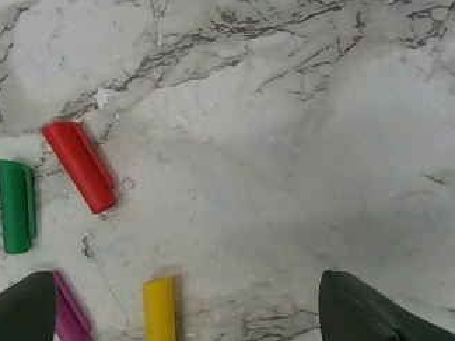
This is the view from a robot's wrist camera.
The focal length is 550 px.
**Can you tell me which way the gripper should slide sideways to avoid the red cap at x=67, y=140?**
Right

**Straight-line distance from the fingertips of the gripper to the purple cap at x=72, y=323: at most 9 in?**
Yes

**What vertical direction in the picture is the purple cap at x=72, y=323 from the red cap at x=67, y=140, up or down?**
Down

